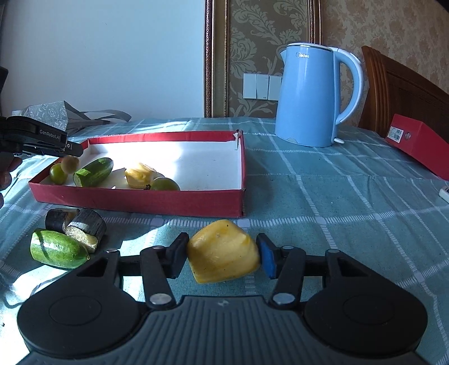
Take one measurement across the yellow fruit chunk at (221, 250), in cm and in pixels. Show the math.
Real span ≈ 3.8 cm
Opposite edges: (212, 222), (231, 280)
Apparent span = √((231 − 212)² + (280 − 222)²) = 61 px
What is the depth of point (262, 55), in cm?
60.1
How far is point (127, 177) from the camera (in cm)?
25.7
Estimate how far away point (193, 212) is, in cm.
21.4
